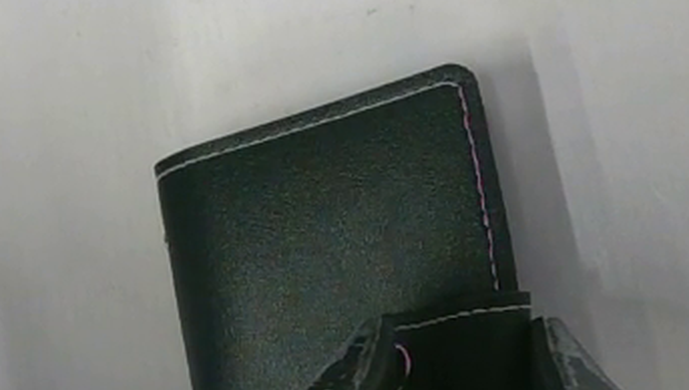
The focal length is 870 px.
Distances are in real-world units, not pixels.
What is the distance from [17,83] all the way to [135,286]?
63 millimetres

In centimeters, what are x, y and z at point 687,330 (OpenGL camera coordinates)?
(6.1, -2.4, -14.6)

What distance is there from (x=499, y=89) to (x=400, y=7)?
0.028m

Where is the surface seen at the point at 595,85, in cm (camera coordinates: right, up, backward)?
(4.7, 2.0, -15.7)

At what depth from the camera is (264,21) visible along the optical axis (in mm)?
196

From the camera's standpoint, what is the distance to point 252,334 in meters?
0.177

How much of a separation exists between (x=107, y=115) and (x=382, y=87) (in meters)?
0.080

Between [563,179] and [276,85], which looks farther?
[276,85]

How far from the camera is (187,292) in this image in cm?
18.5

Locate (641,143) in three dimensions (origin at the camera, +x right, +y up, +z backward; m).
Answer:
(0.054, 0.009, -0.152)

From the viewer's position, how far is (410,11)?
177mm

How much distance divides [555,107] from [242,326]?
0.248 feet

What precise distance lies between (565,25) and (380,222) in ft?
0.166

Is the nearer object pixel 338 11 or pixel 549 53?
pixel 549 53

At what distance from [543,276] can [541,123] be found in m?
0.029

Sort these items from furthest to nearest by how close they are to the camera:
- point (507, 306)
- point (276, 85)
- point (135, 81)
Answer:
point (135, 81)
point (276, 85)
point (507, 306)

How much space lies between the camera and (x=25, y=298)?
0.750 feet

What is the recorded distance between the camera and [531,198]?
162 mm

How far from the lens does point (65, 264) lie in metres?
0.222

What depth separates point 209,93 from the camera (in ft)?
0.664

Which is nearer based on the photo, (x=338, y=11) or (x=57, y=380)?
(x=338, y=11)

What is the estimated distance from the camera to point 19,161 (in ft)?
0.760

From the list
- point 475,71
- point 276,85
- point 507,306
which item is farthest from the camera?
point 276,85
